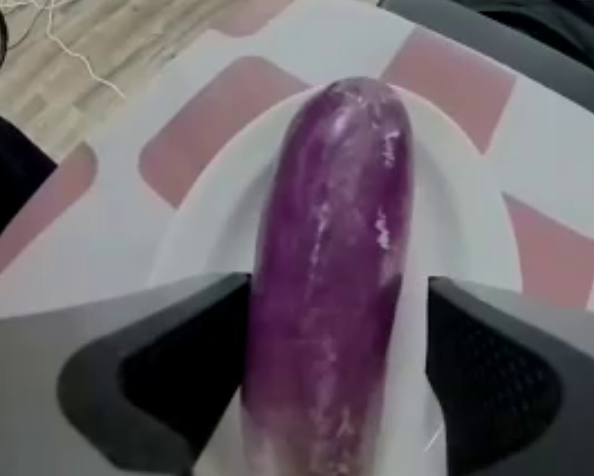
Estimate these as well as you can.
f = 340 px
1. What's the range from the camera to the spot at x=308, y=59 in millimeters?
161 mm.
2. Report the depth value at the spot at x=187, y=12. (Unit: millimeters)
1092 mm.
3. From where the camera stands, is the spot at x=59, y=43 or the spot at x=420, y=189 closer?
The spot at x=420, y=189.
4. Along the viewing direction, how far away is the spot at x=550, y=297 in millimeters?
127 mm.
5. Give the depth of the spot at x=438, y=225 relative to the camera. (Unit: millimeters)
129 mm.
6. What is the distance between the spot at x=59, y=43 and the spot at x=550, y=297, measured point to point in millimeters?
1639 mm.
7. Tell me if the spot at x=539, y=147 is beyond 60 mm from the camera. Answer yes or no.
Yes.
